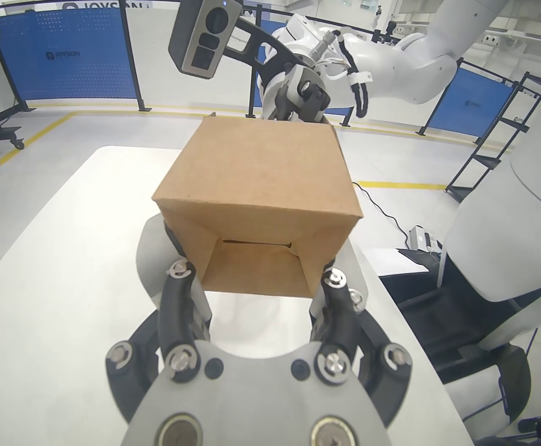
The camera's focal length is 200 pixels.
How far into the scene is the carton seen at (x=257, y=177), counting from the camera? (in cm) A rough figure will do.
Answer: 8
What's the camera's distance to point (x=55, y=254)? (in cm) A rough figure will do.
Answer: 29
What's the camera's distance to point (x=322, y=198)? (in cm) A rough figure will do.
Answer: 8
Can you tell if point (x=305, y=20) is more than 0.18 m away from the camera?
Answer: yes
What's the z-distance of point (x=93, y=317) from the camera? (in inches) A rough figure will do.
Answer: 9
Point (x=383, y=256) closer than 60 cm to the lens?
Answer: no
